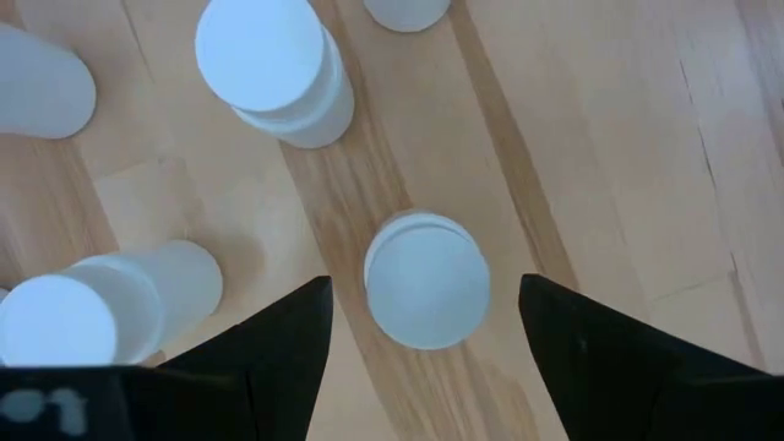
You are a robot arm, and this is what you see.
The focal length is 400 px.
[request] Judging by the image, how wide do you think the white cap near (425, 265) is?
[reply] approximately 3.5cm
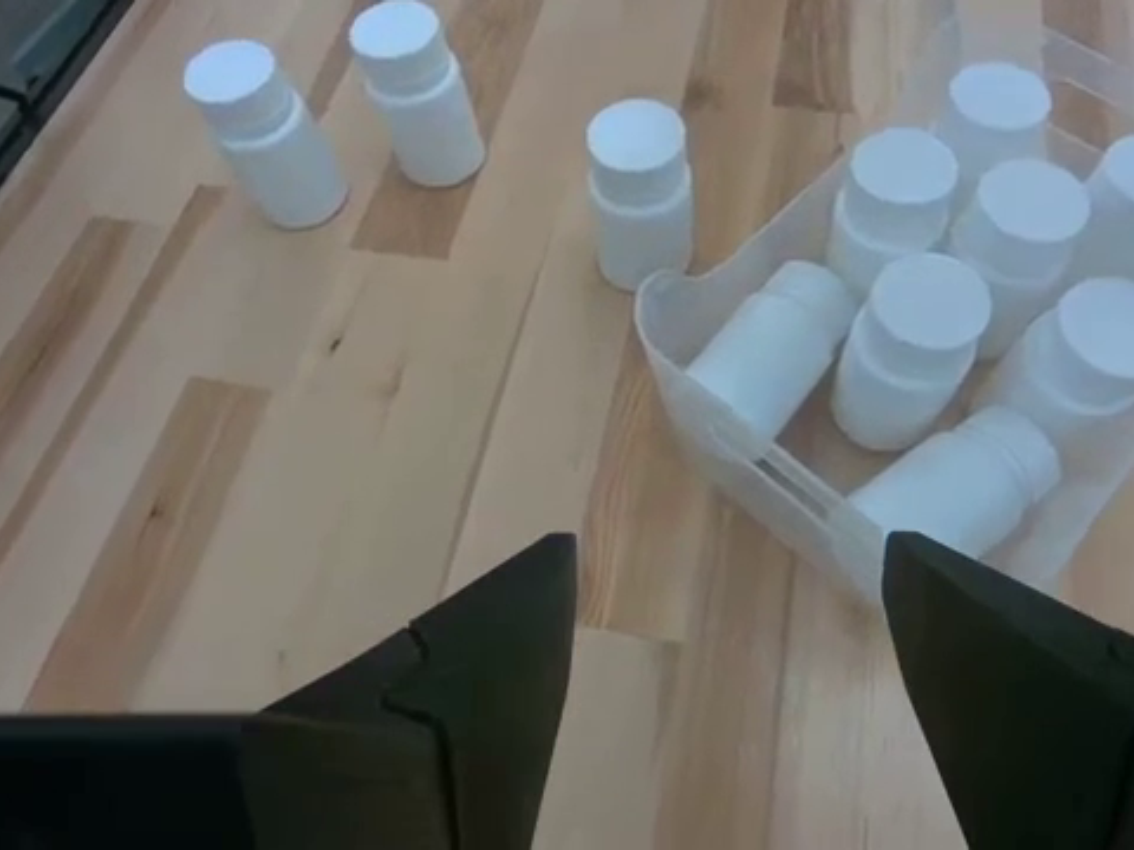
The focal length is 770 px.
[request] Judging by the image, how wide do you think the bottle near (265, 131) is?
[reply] approximately 3.8cm
